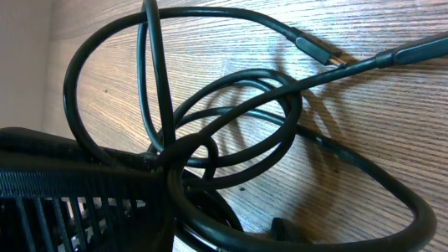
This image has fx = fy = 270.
1. How far to the side of the end effector does the plug at pixel <440, 44> lie in millimeters?
right by 84
2. I need the approach-axis distance from the fingertips to the plug at pixel <440, 44>. (in millimeters) Number only.
38
3. Tell me whether the hand should shift up or down, as the wrist camera sees it, to point at the plug at pixel <440, 44>.
up
